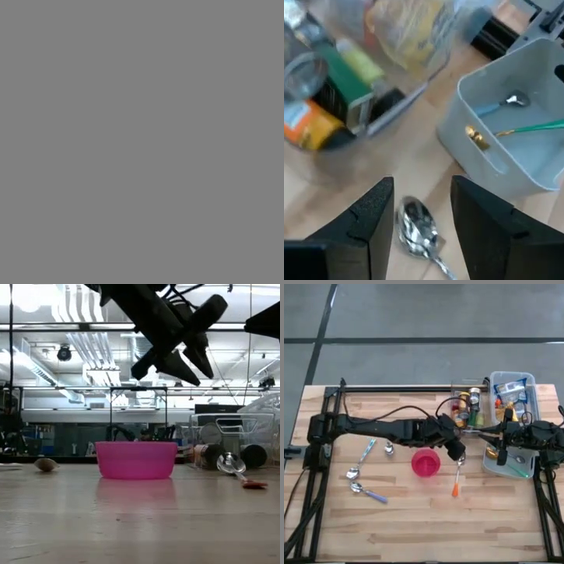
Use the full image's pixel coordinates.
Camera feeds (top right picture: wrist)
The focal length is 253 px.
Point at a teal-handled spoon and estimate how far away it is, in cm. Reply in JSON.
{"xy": [547, 125], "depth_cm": 32.0}
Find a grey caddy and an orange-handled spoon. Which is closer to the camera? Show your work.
Grey caddy: pixel (515, 166), depth ≈ 22.4 cm
Orange-handled spoon: pixel (418, 226), depth ≈ 25.2 cm
Compare the depths: 22.4 < 25.2
Closer: grey caddy
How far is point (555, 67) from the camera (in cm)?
33.9
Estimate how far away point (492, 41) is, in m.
0.41
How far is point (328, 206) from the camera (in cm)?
24.6
